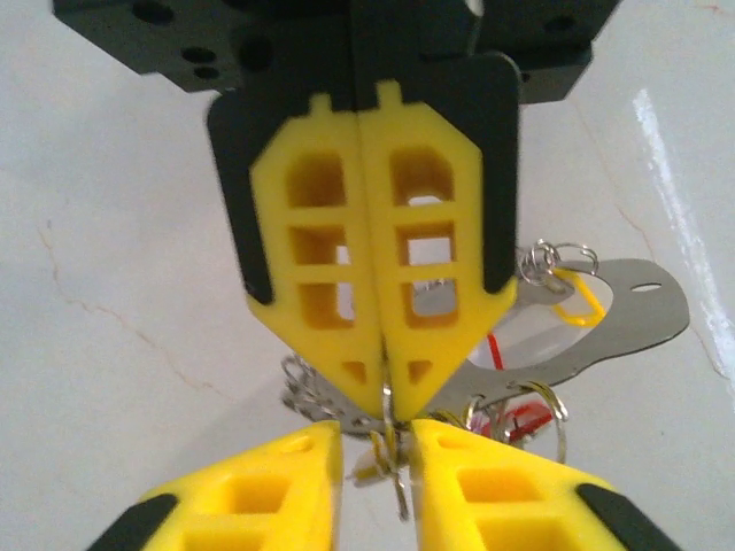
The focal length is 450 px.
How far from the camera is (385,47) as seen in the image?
6.9cm

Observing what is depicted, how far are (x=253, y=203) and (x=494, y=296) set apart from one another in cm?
4.6

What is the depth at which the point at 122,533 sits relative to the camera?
2.21 inches

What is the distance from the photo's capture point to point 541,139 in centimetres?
25.4

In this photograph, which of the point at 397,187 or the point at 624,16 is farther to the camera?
the point at 624,16

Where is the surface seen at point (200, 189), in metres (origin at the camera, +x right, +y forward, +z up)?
(-0.117, 0.314, 0.059)

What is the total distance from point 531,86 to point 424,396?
0.078m

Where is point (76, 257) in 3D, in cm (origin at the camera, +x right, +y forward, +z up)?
(-22.0, 33.8, 1.3)

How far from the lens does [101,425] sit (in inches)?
12.25

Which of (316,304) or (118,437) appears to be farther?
(118,437)

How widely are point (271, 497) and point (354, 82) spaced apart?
0.068 meters

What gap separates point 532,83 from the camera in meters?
0.107

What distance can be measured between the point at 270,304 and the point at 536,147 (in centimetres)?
21.7

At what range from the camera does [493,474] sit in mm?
71

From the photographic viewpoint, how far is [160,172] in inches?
12.86

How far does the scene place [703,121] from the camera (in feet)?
0.763

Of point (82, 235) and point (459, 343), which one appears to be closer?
point (459, 343)

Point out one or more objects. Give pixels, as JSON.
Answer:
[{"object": "keyring", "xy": [626, 310]}]
